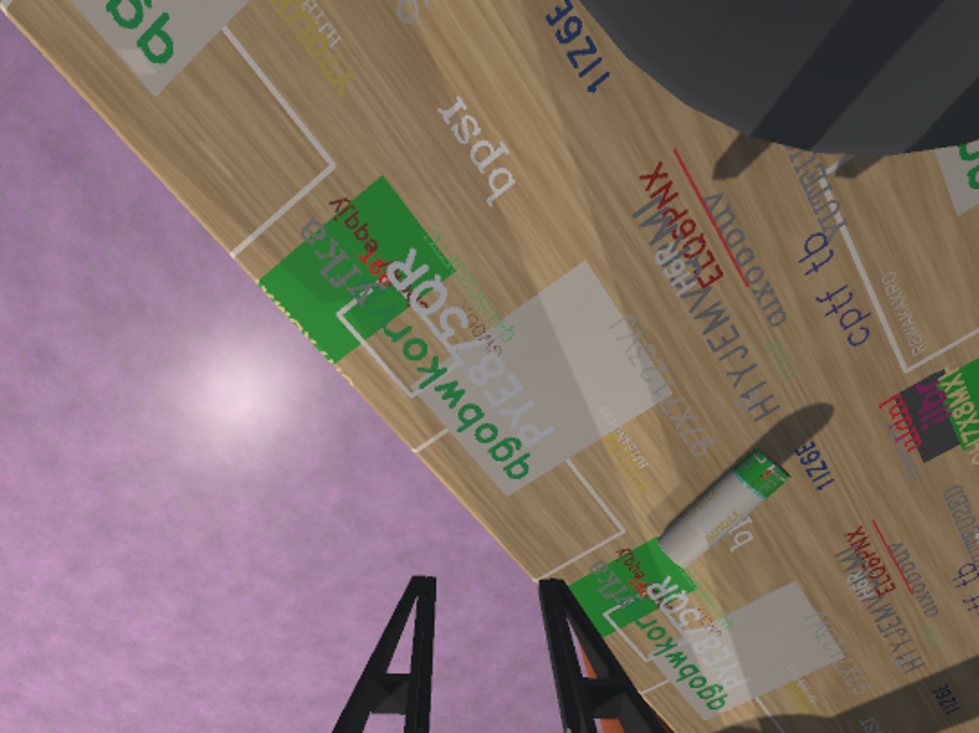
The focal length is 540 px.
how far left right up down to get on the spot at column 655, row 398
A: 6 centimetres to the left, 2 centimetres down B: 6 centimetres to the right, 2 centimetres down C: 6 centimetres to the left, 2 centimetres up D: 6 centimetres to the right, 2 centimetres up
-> D: 6 centimetres to the right, 2 centimetres up
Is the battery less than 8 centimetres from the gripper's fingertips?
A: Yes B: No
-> B: No
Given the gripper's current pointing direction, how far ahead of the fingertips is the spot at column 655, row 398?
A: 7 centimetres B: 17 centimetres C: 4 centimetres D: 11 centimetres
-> A: 7 centimetres
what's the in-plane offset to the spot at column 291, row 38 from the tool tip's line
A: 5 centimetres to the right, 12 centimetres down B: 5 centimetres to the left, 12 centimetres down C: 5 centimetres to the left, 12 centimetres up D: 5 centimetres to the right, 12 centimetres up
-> C: 5 centimetres to the left, 12 centimetres up
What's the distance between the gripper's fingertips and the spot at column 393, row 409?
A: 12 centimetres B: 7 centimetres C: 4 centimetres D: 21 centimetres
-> B: 7 centimetres
